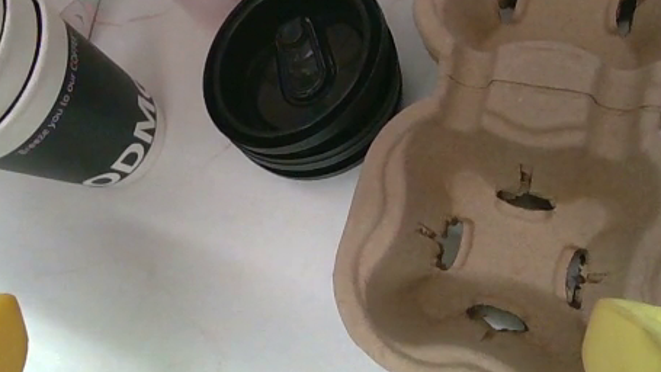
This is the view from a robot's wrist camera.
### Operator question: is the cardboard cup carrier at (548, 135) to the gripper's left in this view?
No.

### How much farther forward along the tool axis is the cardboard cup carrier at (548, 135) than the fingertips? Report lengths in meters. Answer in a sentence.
The fingertips would come level with the cardboard cup carrier at (548, 135) after a forward move of 0.100 m.

